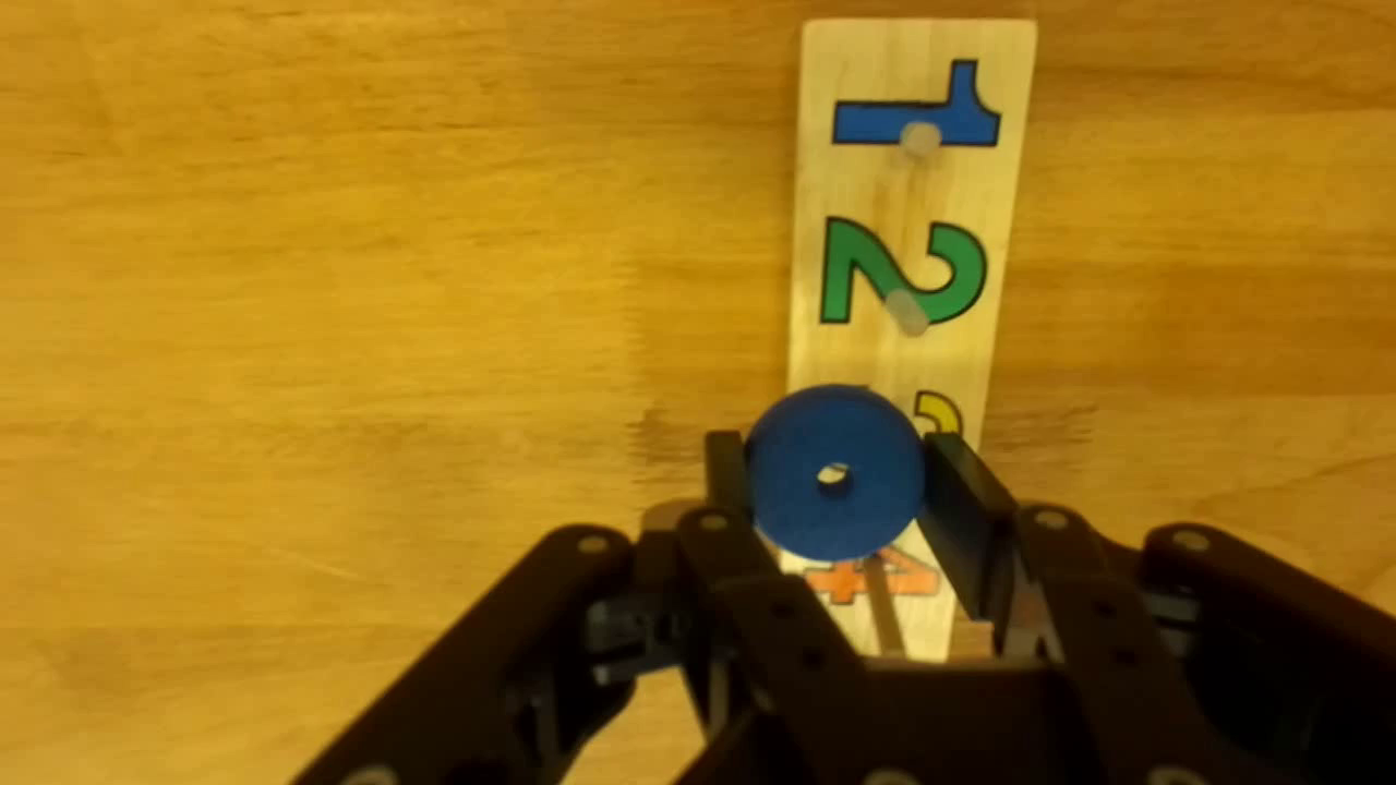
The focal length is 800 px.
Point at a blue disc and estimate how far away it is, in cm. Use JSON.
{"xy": [802, 470], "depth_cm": 16.9}
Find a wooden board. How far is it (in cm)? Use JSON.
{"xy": [873, 354], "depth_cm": 22.6}
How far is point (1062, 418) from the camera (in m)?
0.232
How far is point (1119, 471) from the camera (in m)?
0.237
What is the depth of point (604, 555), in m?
0.115
